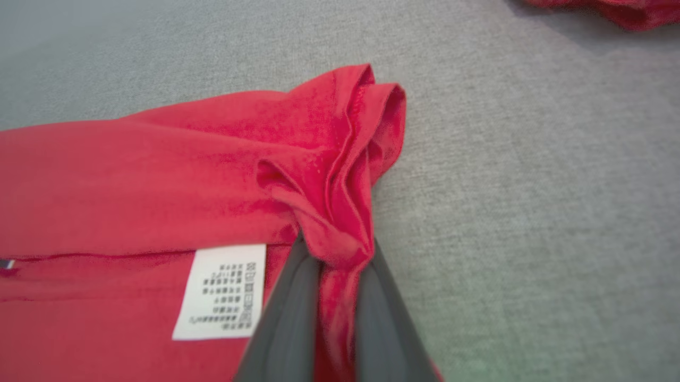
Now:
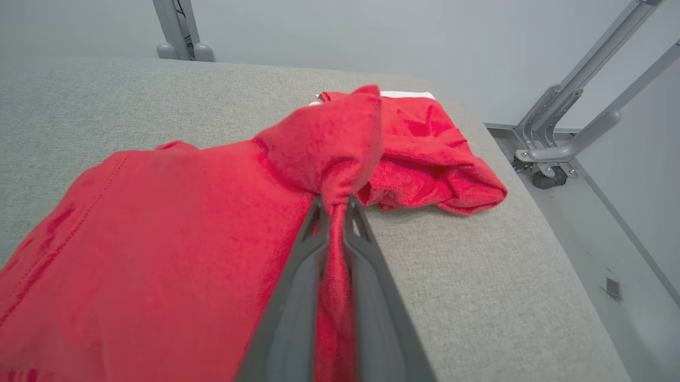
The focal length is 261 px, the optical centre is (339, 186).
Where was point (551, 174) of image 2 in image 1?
out of view
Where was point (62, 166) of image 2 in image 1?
[163, 71]
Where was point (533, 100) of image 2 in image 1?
out of view
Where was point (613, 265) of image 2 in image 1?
out of view
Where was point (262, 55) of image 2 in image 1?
out of view
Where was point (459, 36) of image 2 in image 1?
out of view
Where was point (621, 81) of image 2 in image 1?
out of view
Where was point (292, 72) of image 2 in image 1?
out of view
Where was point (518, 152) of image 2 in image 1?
out of view
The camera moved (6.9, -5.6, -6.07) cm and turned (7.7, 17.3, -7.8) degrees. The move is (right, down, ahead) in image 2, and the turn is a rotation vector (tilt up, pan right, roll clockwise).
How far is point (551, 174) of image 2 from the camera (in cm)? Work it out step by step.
Same point in image 1: out of view, so can't triangulate
Depth by eye ≈ 74.9 cm
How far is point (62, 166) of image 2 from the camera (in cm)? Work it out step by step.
Same point in image 1: (163, 71)
Lens distortion: too large to triangulate
Depth by eye ≈ 19.4 cm
